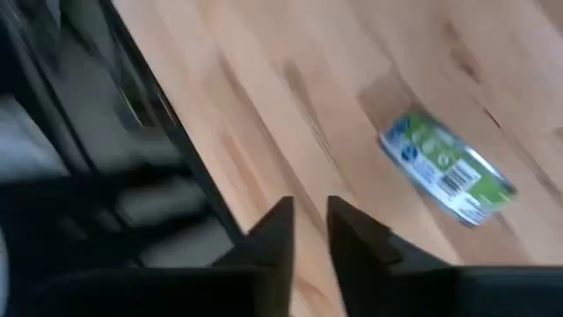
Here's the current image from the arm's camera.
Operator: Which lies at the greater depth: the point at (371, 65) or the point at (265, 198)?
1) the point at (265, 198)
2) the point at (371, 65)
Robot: 1
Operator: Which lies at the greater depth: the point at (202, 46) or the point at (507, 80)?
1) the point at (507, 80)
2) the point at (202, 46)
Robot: 2
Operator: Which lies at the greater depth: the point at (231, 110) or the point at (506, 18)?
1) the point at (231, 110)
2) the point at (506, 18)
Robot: 1
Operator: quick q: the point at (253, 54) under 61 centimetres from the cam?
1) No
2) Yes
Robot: 2
